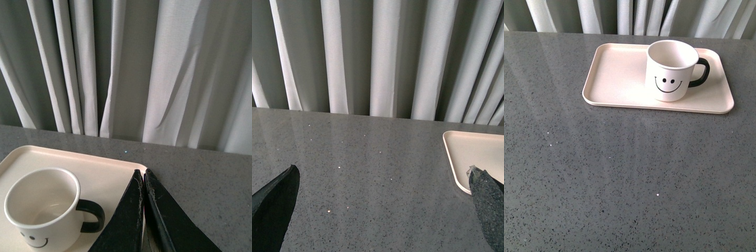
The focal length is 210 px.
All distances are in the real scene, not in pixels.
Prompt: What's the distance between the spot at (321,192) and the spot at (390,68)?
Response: 36.8 centimetres

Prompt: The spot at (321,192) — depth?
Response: 39.1 centimetres

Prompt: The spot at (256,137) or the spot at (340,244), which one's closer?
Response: The spot at (340,244)

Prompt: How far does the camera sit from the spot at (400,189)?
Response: 40.9 centimetres

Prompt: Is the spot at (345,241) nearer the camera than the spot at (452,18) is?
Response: Yes

